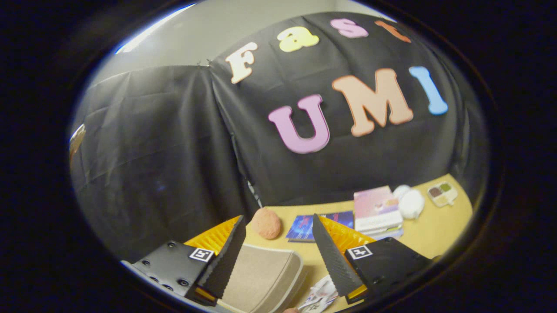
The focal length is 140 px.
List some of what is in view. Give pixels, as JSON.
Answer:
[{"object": "worktop", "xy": [435, 231]}, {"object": "beige storage box", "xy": [261, 274]}]

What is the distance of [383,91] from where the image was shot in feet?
1.46

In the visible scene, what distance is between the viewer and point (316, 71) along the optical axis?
1.793 feet

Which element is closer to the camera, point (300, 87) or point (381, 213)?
point (381, 213)

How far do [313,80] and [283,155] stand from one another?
0.50 metres

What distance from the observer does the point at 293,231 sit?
0.50 meters

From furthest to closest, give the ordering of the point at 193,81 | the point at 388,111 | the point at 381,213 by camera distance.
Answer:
1. the point at 193,81
2. the point at 388,111
3. the point at 381,213

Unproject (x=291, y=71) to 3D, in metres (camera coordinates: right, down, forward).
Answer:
(0.050, -0.538, 0.595)

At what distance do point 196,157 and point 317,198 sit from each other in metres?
0.75

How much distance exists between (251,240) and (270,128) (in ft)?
2.25

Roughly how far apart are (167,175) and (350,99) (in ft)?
3.18

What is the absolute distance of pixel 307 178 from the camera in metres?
0.80

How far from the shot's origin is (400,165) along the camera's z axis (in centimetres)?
54.4

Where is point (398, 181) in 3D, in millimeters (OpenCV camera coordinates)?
(628, 122, 571)

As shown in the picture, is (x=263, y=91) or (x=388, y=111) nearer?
(x=388, y=111)

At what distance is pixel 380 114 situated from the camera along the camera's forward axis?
50.7 centimetres

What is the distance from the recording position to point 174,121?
23.76 inches

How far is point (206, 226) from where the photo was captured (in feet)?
2.01
